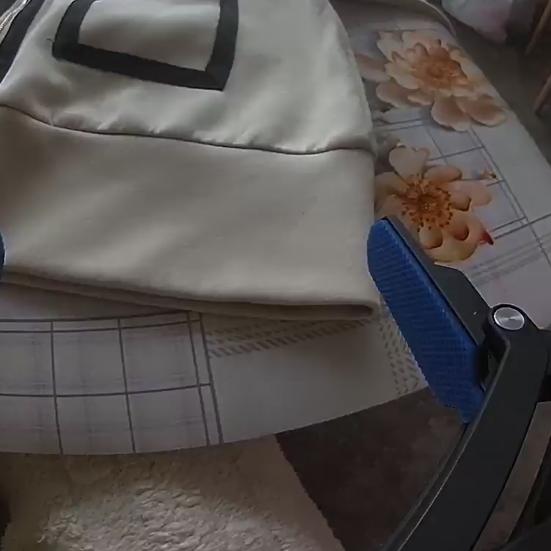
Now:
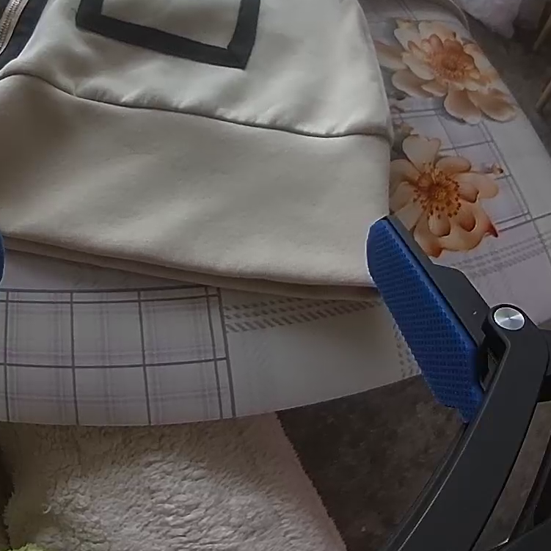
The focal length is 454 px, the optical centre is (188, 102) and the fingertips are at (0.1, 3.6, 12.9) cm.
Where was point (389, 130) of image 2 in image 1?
[372, 144]
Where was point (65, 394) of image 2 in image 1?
[49, 423]
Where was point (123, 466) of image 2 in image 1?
[114, 495]
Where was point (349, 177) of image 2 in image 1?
[331, 194]
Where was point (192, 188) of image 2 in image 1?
[170, 214]
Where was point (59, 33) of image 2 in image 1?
[35, 64]
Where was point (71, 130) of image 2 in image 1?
[48, 160]
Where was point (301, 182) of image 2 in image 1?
[281, 201]
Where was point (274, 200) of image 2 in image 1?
[254, 221]
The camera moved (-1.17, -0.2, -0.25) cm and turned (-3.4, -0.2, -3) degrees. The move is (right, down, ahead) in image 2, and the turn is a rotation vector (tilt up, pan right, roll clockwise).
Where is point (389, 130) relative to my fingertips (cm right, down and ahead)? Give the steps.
Match in image 1: (372, 144)
Lens distortion: too large to triangulate
Estimated depth ≈ 22.2 cm
Right of the camera ≈ 10.6 cm
Down from the camera ≈ 1.5 cm
Offset = (right, down, depth) - fingertips = (10.6, 1.5, 22.2) - (0.1, 3.6, 12.9) = (10.5, -2.1, 9.3) cm
Between the fingers? no
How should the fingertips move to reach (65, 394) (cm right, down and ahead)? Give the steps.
Match in image 1: (49, 423)
Lens distortion: too large to triangulate
Estimated depth ≈ 14.9 cm
Right of the camera ≈ -4.9 cm
Down from the camera ≈ 11.6 cm
Offset = (right, down, depth) - fingertips = (-4.9, 11.6, 14.9) - (0.1, 3.6, 12.9) = (-5.0, 8.0, 2.0) cm
Between the fingers? no
